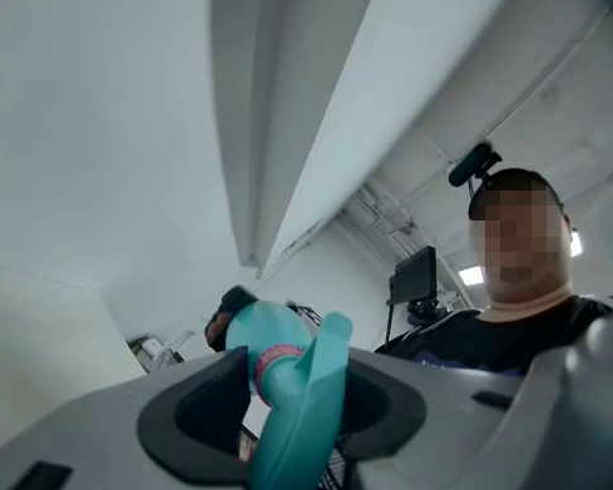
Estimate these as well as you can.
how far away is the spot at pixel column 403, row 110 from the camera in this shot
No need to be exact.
~0.76 metres
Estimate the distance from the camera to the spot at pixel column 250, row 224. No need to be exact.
~0.99 metres
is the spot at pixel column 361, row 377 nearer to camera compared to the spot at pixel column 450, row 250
yes
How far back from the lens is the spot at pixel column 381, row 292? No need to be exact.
~2.81 metres
